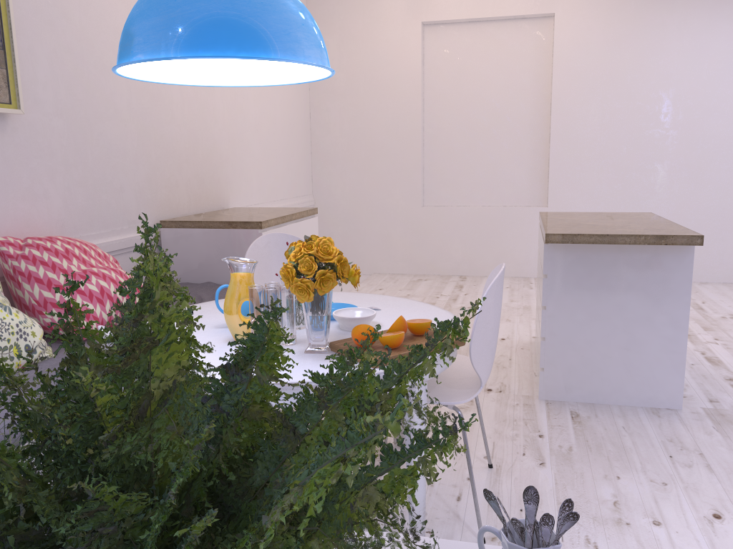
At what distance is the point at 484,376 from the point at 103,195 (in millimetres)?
2313

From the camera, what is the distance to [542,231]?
348cm

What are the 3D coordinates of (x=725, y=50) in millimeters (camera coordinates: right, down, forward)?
(3139, -1962, 5551)

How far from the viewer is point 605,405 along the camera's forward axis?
3.05 m

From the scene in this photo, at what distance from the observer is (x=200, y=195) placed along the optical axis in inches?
171

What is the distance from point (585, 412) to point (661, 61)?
406cm

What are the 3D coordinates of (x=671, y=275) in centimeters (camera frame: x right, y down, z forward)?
(139, 0, 289)

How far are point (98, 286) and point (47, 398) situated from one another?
236 centimetres

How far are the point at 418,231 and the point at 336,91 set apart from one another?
165cm

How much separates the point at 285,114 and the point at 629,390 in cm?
402

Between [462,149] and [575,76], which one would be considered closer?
[575,76]

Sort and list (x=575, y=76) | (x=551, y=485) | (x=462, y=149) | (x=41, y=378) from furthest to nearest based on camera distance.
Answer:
(x=462, y=149)
(x=575, y=76)
(x=551, y=485)
(x=41, y=378)

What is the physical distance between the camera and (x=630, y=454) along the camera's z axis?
8.37 feet

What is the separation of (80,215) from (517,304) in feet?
11.3

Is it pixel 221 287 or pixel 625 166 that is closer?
pixel 221 287

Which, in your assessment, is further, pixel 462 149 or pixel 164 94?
pixel 462 149

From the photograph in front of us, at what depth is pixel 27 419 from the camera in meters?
0.48

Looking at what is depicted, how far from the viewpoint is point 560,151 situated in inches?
237

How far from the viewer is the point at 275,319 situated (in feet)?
1.98

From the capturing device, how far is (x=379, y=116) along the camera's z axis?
636 cm

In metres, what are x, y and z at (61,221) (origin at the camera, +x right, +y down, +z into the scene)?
(-1.46, -0.26, 3.04)

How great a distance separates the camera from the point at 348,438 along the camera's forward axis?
30 cm

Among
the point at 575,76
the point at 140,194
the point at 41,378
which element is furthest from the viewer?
the point at 575,76
